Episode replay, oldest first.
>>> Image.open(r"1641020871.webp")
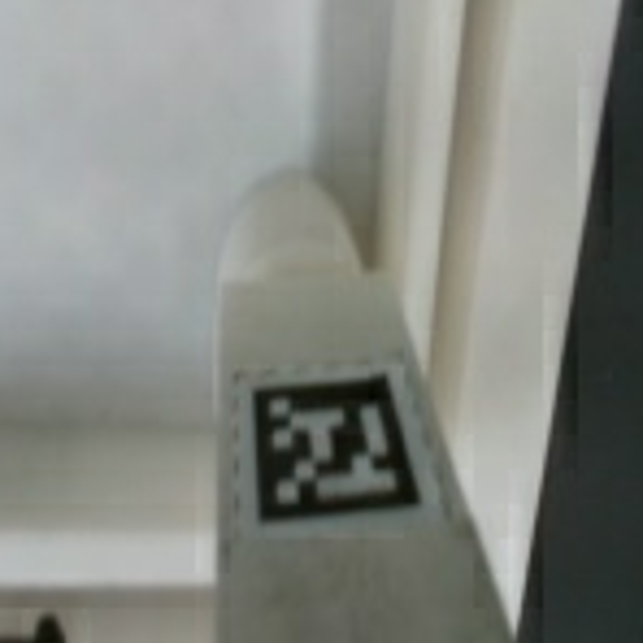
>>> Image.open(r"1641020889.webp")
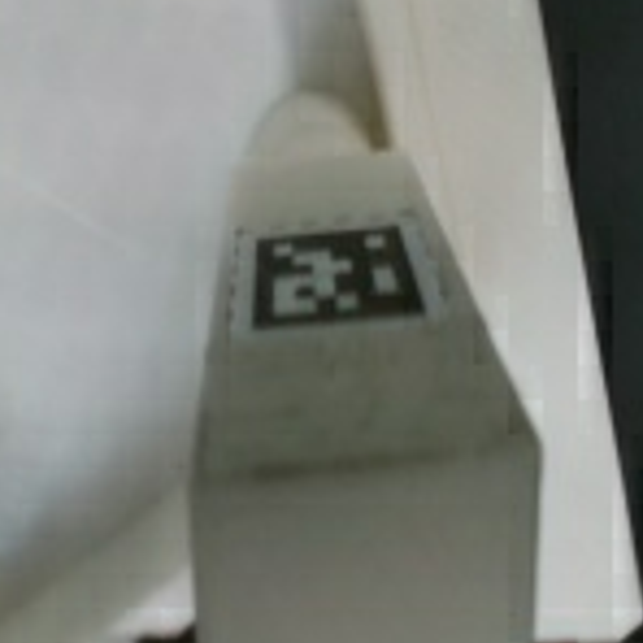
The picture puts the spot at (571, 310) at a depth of 5.0 in.
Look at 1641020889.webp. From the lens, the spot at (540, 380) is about 5.1 in away.
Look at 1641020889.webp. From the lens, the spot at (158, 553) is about 5.7 in away.
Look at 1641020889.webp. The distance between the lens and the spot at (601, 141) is 6.0 in.
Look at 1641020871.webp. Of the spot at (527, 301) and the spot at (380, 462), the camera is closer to the spot at (380, 462).
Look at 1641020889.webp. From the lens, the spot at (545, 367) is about 5.1 in away.
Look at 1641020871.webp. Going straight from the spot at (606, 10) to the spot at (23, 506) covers 4.9 in.
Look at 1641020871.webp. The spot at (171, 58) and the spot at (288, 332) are 2.1 in apart.
